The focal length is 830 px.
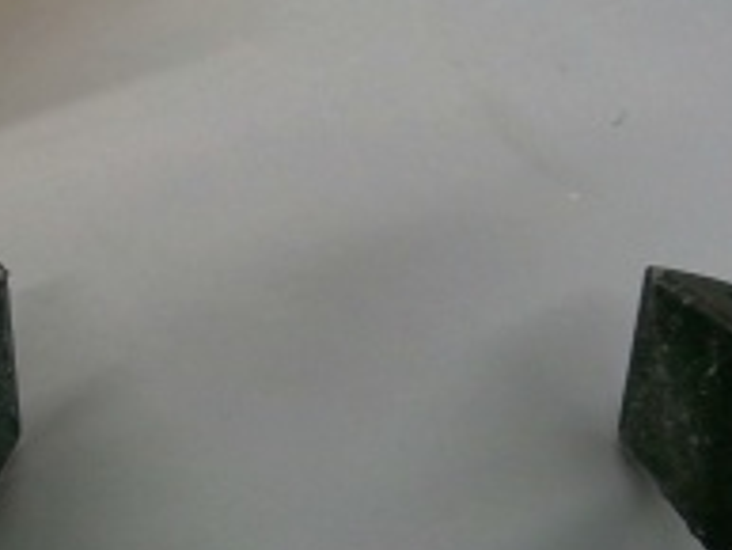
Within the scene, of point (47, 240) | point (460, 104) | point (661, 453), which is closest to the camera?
point (661, 453)

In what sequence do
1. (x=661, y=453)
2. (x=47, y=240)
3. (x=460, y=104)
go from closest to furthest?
(x=661, y=453)
(x=47, y=240)
(x=460, y=104)

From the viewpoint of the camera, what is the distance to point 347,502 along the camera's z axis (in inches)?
3.99

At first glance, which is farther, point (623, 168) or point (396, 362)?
point (623, 168)

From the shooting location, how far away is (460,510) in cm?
10.3

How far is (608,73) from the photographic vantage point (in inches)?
5.55

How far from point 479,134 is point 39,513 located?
0.08 m

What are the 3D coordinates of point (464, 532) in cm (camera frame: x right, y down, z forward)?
(1.1, 3.1, 10.1)

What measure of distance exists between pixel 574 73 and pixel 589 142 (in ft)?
0.05

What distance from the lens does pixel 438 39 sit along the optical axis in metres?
0.14

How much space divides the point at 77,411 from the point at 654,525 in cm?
7.2

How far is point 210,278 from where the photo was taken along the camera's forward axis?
11.4cm

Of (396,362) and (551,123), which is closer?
(396,362)

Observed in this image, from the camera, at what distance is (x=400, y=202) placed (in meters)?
0.12

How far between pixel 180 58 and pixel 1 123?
3.1 cm

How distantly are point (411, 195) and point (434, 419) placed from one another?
3.5cm

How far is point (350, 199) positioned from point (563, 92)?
0.134ft

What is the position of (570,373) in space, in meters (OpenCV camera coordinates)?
(0.026, 0.013, 0.114)

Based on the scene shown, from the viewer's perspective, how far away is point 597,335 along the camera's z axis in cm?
11.7

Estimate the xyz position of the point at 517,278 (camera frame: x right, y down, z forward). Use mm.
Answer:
(21, 1, 120)

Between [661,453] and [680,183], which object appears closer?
[661,453]

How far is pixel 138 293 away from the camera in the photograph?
111mm

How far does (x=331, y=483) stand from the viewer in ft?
0.34
